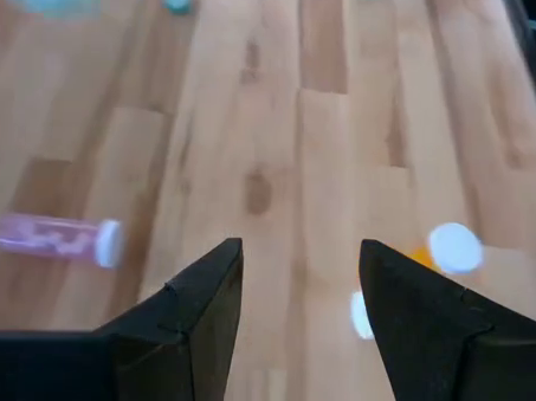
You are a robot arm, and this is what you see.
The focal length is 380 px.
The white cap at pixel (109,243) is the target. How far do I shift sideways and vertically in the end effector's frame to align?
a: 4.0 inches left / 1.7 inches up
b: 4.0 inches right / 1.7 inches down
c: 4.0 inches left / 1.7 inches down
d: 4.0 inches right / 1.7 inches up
c: 4.0 inches left / 1.7 inches down
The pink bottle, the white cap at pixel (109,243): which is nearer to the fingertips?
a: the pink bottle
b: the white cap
b: the white cap
